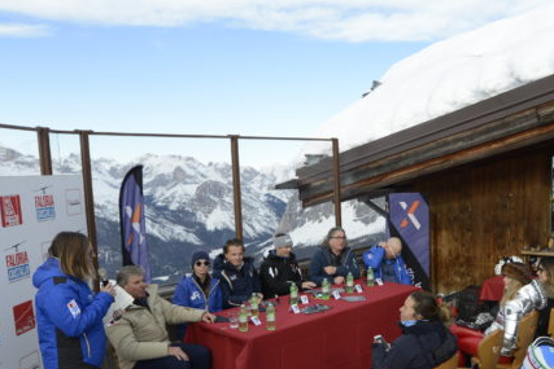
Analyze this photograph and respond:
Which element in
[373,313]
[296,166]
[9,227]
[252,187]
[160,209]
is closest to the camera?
[9,227]

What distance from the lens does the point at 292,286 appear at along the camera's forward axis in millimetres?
5618

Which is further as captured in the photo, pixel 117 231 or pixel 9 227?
pixel 117 231

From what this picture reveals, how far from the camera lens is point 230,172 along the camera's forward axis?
705 centimetres

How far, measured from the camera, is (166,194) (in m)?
6.41

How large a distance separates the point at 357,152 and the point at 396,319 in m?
3.42

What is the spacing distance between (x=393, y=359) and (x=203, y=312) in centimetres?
206

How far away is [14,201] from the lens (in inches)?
178

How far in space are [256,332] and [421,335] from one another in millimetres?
1480

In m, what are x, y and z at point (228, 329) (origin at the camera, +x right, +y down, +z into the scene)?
(-0.37, 1.18, 4.60)

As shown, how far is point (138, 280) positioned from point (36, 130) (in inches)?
56.7

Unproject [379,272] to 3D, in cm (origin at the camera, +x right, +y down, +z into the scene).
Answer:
(126, 108, 673)

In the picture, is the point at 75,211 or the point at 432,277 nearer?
the point at 75,211

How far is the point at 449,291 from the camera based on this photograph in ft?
27.8

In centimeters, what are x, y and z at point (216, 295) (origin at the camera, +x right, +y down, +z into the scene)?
(-56, 109, 554)

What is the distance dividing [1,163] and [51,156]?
0.48 metres

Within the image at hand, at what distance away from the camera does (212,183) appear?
7.10 m

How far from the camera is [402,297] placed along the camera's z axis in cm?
564

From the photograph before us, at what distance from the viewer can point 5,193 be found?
4.42 m

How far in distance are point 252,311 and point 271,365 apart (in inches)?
26.2

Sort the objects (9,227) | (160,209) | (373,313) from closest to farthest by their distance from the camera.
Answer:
(9,227) → (373,313) → (160,209)

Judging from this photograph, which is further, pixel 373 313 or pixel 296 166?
pixel 296 166

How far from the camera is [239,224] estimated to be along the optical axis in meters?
7.03
